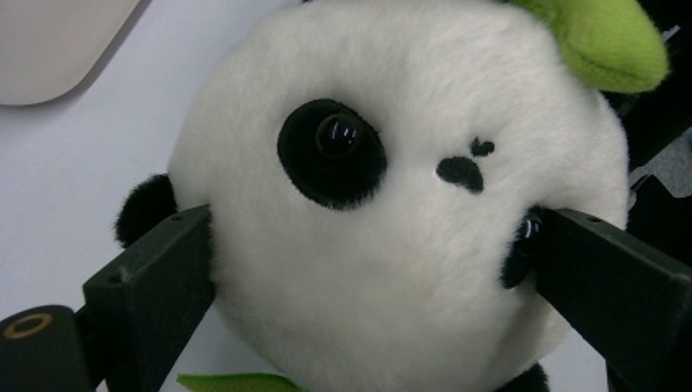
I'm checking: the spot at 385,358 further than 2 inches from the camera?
Yes
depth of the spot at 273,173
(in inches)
3.2 inches
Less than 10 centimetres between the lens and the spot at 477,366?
Yes
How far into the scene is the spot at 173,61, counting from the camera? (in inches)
7.8 inches
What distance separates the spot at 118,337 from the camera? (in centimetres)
6.0 centimetres
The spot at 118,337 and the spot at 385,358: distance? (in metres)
0.054 metres
